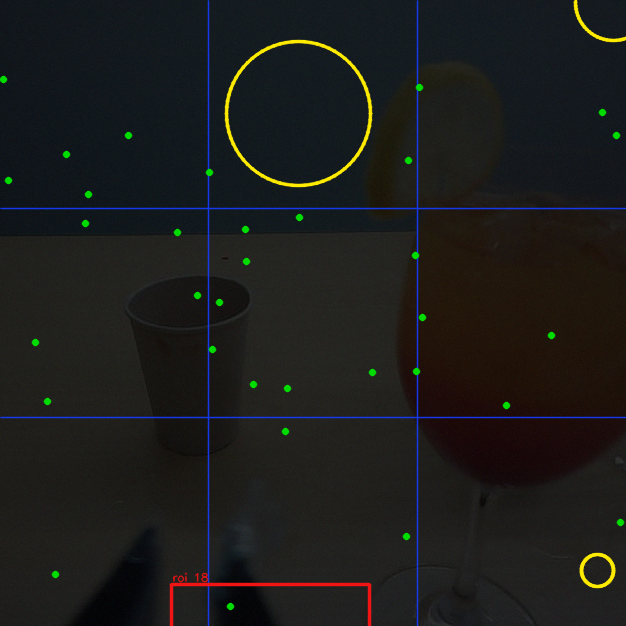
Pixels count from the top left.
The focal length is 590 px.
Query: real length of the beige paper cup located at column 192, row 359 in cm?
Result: 11.0 cm
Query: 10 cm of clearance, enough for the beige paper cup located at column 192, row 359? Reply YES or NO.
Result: YES
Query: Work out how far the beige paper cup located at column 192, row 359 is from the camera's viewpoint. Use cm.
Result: 32.4 cm
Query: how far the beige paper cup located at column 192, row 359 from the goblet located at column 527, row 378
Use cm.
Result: 19.7 cm
